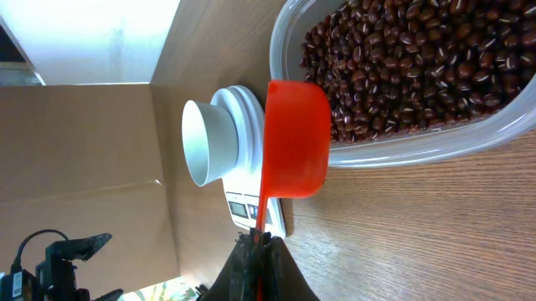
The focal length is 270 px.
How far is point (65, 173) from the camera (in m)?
0.971
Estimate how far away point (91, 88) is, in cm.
104.7
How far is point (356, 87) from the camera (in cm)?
17.1
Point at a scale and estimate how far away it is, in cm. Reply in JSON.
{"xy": [233, 99], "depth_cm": 36.3}
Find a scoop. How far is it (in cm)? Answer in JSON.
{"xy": [298, 118], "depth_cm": 9.7}
